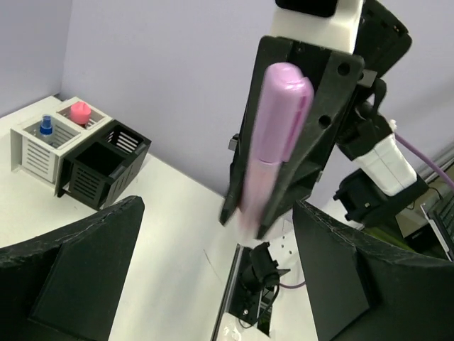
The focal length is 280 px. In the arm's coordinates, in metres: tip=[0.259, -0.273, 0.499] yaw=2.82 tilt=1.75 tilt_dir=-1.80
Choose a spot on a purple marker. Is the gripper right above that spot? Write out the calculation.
Purple marker: pixel (287, 91)
Spot straight below the gripper: (215, 204)
Error right in the picture ≈ -0.002 m
Error up in the picture ≈ -0.002 m
Picture right, in the arm's axes = (cos(yaw), sin(yaw)) = (cos(2.82), sin(2.82)) = (-0.949, 0.316)
Picture up, in the arm's axes = (-sin(yaw), cos(yaw)) = (-0.316, -0.949)
Move = error right × picture right + error up × picture up = -0.002 × (-0.949, 0.316) + (-0.002) × (-0.316, -0.949) = (0.003, 0.001) m
Goal = tip + move = (0.259, -0.273) + (0.003, 0.001) = (0.262, -0.272) m
Length of the move = √(0.003² + 0.001²) = 0.003 m
Lined up (within 0.02 m)? 0.003 < 0.02, so yes
